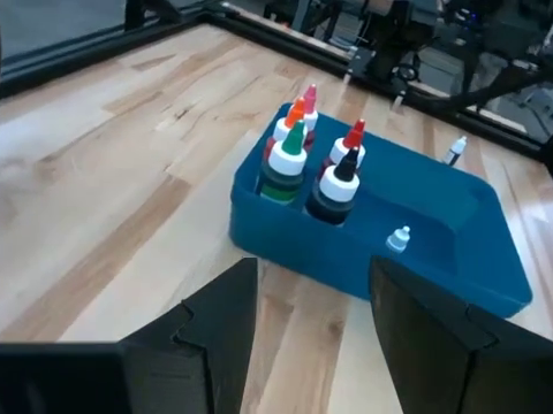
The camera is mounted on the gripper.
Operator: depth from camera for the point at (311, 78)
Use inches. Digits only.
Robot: 27.2
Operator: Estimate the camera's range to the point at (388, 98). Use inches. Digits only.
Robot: 28.7
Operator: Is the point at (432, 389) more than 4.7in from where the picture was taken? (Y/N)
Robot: N.
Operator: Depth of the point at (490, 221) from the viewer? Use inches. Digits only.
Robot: 15.2
